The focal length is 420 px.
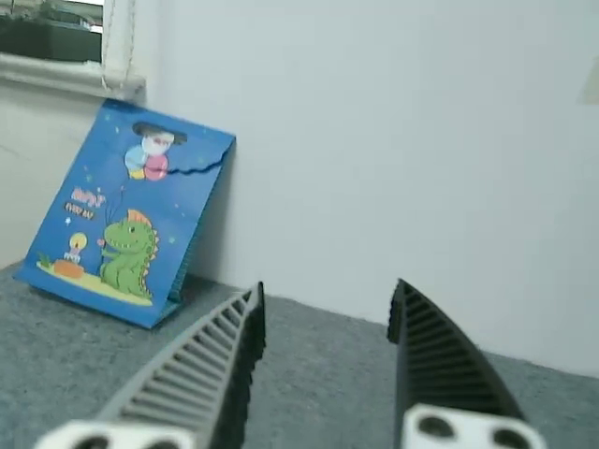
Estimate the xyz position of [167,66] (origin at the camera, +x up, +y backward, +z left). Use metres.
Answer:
(0.204, -0.548, 0.169)

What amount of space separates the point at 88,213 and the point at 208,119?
19.1cm

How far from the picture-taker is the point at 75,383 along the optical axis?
0.397 meters

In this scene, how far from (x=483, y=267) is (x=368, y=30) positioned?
32.1 cm

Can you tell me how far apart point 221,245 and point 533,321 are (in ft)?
1.391

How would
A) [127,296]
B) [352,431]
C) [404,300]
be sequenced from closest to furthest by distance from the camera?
[404,300] < [352,431] < [127,296]

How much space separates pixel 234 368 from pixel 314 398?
36.7cm

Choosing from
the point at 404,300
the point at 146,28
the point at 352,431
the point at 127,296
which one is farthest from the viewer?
the point at 146,28

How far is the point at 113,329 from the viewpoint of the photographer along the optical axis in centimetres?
48.0

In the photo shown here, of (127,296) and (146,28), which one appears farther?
(146,28)

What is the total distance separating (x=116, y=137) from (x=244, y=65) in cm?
19.0

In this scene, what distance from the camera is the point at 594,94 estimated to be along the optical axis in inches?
18.01

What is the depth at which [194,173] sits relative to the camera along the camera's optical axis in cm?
53.3

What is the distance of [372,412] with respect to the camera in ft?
1.405

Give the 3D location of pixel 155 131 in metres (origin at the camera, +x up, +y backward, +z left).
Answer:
(0.122, -0.549, 0.184)

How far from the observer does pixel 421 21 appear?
0.477m

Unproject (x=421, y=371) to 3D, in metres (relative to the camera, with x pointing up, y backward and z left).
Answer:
(-0.032, -0.093, -0.027)

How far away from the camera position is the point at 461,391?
86 mm

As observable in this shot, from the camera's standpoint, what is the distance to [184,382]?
89 mm

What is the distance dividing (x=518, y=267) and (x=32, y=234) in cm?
68.9

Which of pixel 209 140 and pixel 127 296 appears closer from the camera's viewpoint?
pixel 127 296

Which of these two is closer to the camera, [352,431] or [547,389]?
[352,431]

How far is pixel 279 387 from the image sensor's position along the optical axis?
0.437m
